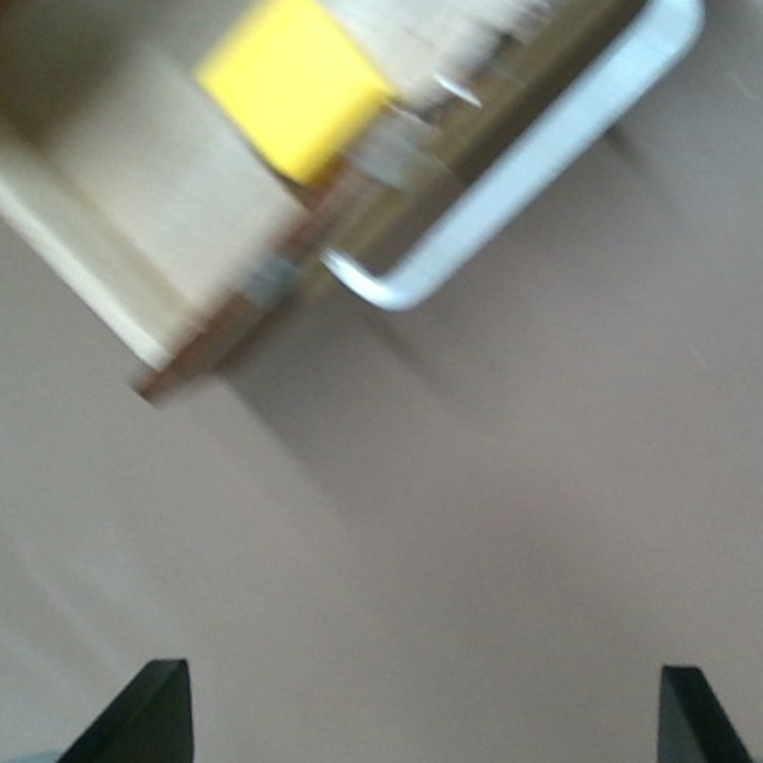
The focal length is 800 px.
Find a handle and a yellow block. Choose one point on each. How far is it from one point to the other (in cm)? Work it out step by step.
Handle: pixel (660, 31), depth: about 29.0 cm
Yellow block: pixel (285, 73), depth: about 28.3 cm
Difference across the image: about 13.6 cm
Depth difference = 29.0 - 28.3 = 0.7 cm
Distance = sqrt(difference across the image^2 + depth difference^2) = sqrt(13.6^2 + 0.7^2) = 13.6 cm
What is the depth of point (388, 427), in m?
0.476
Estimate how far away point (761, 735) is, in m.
0.477
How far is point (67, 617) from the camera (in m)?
0.530
